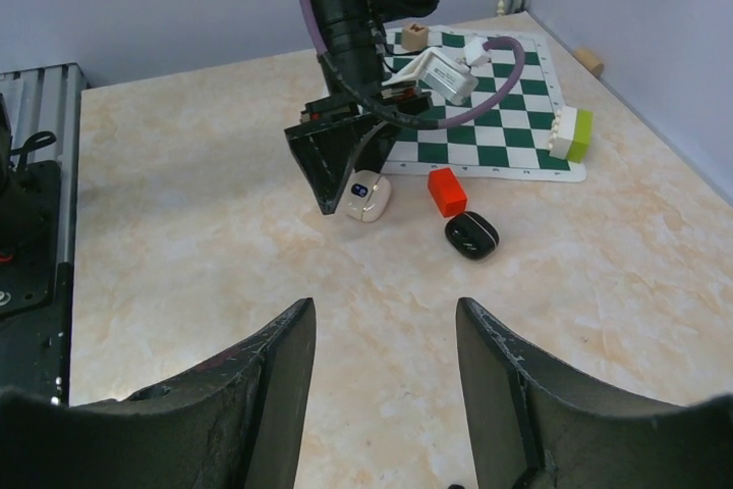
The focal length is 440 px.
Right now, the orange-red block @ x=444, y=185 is 346 mm from the gripper tips.
